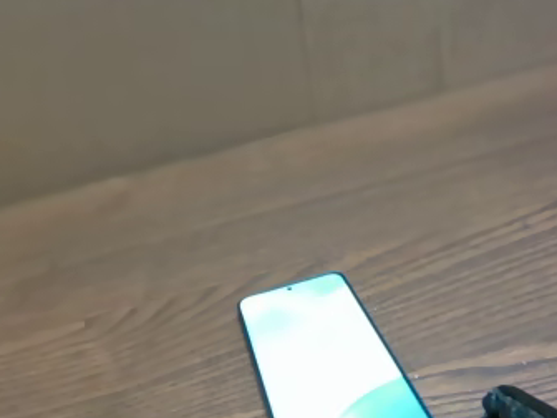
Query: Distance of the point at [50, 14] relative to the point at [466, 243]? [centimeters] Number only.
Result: 44.8
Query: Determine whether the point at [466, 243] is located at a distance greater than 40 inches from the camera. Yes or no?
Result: no
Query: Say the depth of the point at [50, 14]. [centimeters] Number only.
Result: 53.2
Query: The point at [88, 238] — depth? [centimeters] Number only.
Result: 49.4
